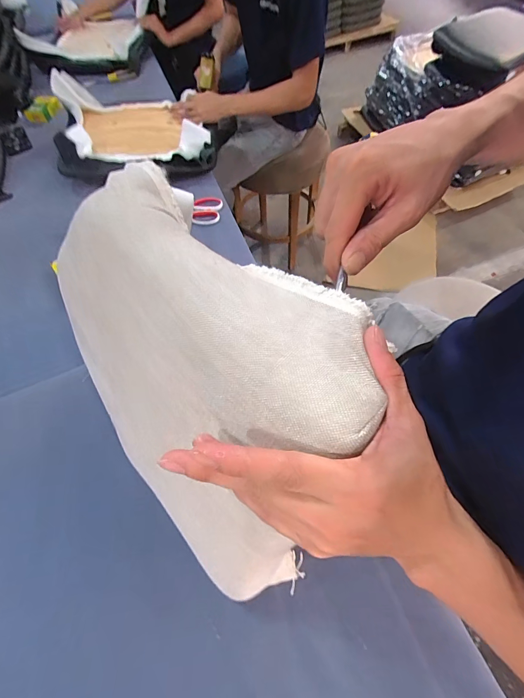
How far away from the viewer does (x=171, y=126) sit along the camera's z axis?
3.554 feet

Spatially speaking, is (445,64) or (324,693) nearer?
(324,693)

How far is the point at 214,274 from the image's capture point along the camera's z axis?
23.0 cm

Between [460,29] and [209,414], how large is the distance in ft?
8.424

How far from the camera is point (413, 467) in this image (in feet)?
0.602

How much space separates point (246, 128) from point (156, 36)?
3.434ft

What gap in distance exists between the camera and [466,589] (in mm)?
194

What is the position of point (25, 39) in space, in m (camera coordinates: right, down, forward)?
(-1.191, -1.554, 1.641)

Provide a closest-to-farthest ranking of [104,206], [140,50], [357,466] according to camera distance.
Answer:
[357,466] → [104,206] → [140,50]

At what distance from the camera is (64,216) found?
38.41 inches

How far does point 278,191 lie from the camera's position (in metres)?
1.353

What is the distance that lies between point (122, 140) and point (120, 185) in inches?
40.07

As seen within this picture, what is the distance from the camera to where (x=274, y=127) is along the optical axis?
3.957 feet

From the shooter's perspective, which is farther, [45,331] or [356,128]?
[356,128]

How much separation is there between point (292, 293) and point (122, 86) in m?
1.938

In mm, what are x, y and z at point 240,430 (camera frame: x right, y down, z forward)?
(-13, 50, 201)

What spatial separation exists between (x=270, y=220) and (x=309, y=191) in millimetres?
356

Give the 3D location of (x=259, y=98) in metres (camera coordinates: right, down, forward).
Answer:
(-0.007, -0.811, 1.056)

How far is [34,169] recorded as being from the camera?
3.767 ft

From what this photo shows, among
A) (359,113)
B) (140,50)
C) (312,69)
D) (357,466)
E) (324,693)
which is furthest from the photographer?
(359,113)

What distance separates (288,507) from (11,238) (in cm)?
115.9

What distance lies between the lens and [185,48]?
1894mm

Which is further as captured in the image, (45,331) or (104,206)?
(45,331)
